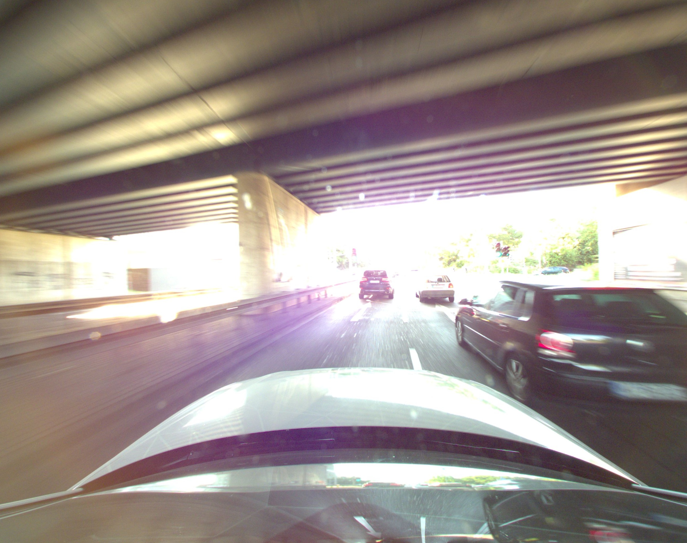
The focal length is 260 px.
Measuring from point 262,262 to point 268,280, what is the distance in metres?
0.64

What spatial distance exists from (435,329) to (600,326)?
4583mm

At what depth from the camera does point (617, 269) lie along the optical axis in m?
12.3

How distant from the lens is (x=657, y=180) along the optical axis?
12.0 metres

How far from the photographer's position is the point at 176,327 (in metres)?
4.11

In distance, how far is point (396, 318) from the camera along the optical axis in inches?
328

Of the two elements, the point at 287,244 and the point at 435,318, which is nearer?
the point at 435,318

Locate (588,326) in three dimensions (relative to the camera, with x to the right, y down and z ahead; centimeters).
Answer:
(218, 51, 233)

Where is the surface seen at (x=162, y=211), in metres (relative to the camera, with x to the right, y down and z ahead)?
(-10.89, -3.35, 15.06)

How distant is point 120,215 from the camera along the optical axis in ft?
49.4

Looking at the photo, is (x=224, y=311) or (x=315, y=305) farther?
(x=315, y=305)

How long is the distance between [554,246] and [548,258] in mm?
12026

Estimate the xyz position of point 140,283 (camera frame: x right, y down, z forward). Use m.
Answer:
(-21.48, 1.37, 26.51)

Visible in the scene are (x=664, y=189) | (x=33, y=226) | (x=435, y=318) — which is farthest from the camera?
(x=33, y=226)

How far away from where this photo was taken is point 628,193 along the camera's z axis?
12.3 m

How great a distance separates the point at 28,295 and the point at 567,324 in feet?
90.0

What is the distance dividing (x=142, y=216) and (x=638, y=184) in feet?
86.9

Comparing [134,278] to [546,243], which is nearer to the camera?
[134,278]

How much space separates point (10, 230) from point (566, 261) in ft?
239

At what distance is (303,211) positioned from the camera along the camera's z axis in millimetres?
12471

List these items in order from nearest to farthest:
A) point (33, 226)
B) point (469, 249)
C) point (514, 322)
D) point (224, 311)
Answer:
point (514, 322), point (224, 311), point (33, 226), point (469, 249)

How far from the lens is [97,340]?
3022 millimetres

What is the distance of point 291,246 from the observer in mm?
10949
